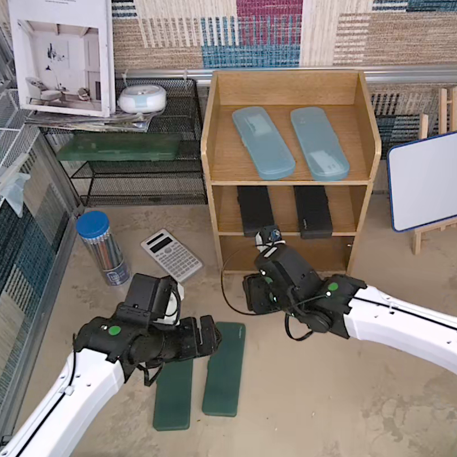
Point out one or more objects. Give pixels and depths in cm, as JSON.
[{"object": "green tray on rack", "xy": [81, 145], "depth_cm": 100.9}, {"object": "blue-lidded pencil tube", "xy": [93, 227], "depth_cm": 90.9}, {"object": "small whiteboard on easel", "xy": [433, 180], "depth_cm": 100.5}, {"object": "white Inedia magazine", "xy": [62, 3], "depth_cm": 77.2}, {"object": "black wire rack", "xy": [94, 182], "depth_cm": 118.3}, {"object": "white round device", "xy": [137, 98], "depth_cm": 88.5}]
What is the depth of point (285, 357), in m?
0.94
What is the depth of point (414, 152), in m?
0.98
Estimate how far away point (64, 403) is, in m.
0.48
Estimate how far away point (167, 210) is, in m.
1.23
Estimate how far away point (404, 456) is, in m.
0.81
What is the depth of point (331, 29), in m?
0.90
